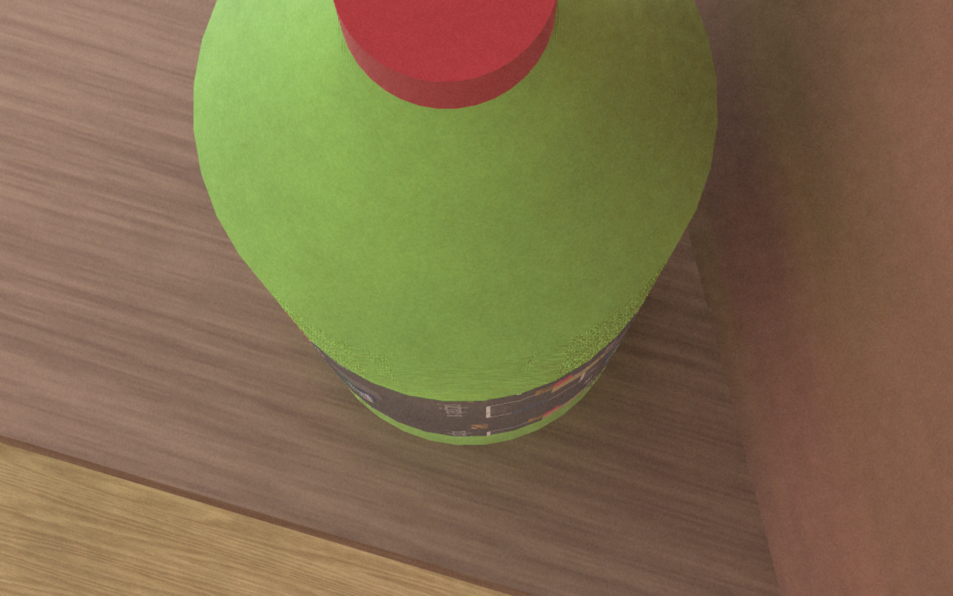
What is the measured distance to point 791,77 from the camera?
0.382 m

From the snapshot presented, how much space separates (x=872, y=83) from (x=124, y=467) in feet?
1.003

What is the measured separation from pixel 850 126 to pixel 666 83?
0.038 m

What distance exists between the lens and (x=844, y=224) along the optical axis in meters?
0.366

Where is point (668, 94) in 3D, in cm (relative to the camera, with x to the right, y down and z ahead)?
(3.0, -3.2, 32.5)

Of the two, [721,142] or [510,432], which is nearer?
[721,142]

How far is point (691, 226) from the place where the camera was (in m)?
0.567

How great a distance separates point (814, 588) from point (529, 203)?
225 millimetres

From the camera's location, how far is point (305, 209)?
318 mm

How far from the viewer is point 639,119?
0.316 metres

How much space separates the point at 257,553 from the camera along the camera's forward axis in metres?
1.250

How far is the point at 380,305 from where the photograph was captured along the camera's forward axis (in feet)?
1.074

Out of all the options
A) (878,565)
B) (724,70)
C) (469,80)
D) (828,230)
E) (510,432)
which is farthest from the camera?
(510,432)

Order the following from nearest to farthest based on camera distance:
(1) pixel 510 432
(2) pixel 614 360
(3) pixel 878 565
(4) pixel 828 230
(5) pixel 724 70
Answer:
(4) pixel 828 230 < (3) pixel 878 565 < (5) pixel 724 70 < (1) pixel 510 432 < (2) pixel 614 360

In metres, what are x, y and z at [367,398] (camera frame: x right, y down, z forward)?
(-0.026, 0.024, 0.496)

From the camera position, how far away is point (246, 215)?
333 millimetres

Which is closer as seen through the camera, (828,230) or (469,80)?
(469,80)

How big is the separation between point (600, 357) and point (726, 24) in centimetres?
7.6

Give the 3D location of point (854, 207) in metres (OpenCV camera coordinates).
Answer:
(0.065, -0.016, 0.355)

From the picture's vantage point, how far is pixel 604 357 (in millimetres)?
452

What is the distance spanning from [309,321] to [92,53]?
0.268 metres

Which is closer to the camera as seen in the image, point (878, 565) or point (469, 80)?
point (469, 80)

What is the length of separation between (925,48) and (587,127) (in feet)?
0.165
